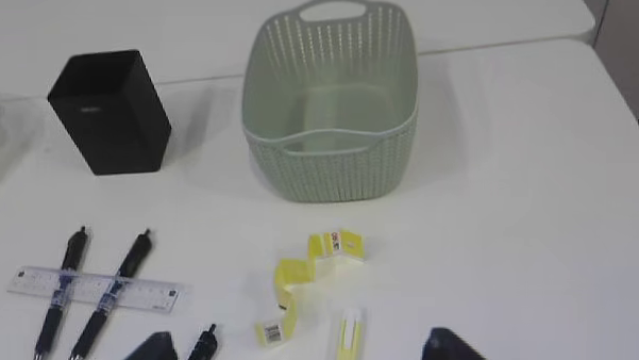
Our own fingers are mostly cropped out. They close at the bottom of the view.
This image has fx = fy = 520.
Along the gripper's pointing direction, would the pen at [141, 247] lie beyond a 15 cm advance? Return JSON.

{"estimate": true}

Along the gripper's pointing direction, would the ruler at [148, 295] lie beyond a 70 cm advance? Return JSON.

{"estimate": false}

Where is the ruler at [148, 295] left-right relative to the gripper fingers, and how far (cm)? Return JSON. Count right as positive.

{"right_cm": -12.0}

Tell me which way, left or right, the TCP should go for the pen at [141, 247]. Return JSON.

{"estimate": "left"}

